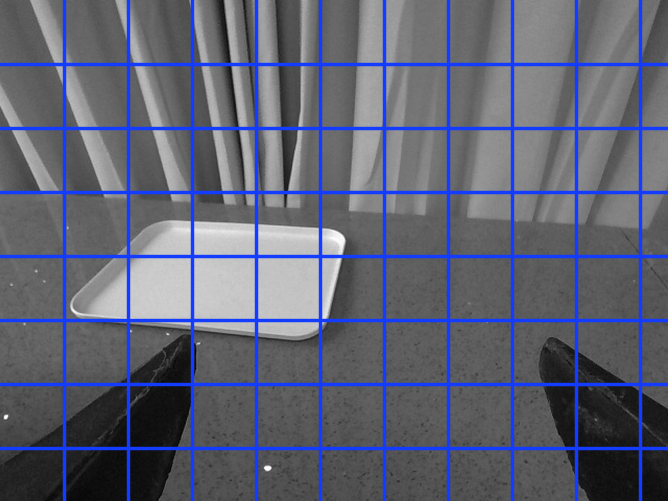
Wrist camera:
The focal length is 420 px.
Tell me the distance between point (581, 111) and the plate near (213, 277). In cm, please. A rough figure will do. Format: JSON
{"result_cm": 52}
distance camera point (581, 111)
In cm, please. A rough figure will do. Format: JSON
{"result_cm": 53}
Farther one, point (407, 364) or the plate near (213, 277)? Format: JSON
{"result": "plate near (213, 277)"}
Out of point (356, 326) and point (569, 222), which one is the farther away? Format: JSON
{"result": "point (569, 222)"}
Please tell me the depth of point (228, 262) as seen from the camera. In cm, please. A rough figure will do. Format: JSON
{"result_cm": 56}
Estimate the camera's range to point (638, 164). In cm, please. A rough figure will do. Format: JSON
{"result_cm": 57}
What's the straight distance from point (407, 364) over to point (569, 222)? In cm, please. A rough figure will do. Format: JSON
{"result_cm": 40}
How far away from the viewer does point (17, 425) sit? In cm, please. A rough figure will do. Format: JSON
{"result_cm": 36}
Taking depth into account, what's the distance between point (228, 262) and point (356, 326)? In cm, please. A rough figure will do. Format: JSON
{"result_cm": 21}
